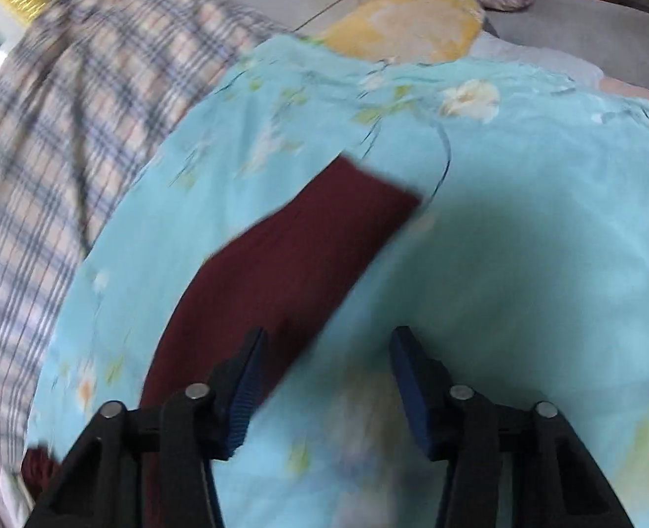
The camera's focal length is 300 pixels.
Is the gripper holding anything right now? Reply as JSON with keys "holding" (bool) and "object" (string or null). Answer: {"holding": false, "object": null}
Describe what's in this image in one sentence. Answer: An open two-fingered black gripper is over a light blue floral cloth with a long maroon piece of fabric lying on it and a plaid cloth to the left.
How far would I have to move to get from the surface at (x=92, y=336) to the surface at (x=276, y=472) in a straight line? Tell me briefly. Answer: ~336mm
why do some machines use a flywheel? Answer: A flywheel stores rotational energy and smooths out changes in speed.
How distant is the surface at (x=121, y=388) from the sheet seen at (x=553, y=252)? Tell me briefly. Answer: Best guess: 346mm.
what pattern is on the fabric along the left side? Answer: It has a plaid pattern of dark bluish lines on a pale pinkish background.
